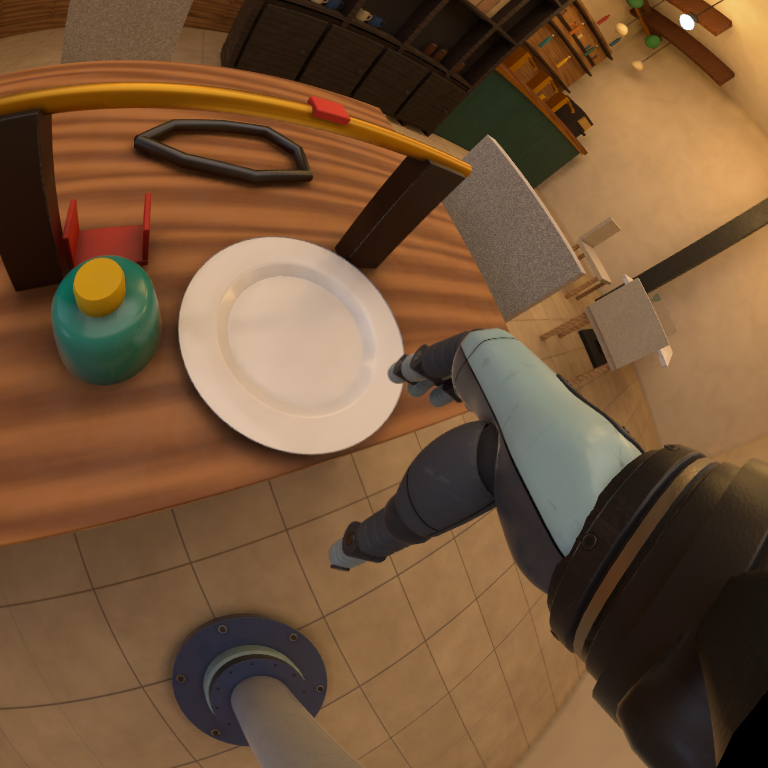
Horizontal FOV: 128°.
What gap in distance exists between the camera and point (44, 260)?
18.6 cm

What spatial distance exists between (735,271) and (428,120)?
4.44 m

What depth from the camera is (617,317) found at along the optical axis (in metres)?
1.90

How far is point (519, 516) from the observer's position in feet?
0.24

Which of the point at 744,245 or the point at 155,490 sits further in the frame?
the point at 744,245

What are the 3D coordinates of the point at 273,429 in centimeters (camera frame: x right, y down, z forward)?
(-9.9, 4.1, 29.6)

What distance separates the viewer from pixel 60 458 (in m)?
0.19

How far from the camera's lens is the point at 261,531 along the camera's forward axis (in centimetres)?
93.3

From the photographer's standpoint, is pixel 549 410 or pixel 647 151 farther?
pixel 647 151

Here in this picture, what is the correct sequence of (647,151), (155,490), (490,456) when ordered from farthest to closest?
(647,151) → (155,490) → (490,456)

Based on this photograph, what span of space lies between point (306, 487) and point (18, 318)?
3.193 ft

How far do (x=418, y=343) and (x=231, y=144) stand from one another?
1.415 feet

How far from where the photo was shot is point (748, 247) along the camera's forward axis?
96.54 inches

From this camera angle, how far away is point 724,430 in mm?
3150

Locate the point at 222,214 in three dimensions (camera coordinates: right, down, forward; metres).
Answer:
(-0.201, -0.211, 0.360)

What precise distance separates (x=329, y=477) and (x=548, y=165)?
538.0cm

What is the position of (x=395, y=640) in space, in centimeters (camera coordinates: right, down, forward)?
(4.2, 93.2, 100.8)

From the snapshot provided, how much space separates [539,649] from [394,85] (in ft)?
13.61

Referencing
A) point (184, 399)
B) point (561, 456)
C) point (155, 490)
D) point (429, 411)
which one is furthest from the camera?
point (429, 411)

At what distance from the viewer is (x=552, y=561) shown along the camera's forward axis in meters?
0.06

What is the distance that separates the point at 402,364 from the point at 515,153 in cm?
499.3

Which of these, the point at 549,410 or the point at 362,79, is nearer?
the point at 549,410

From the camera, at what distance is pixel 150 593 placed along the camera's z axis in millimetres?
673
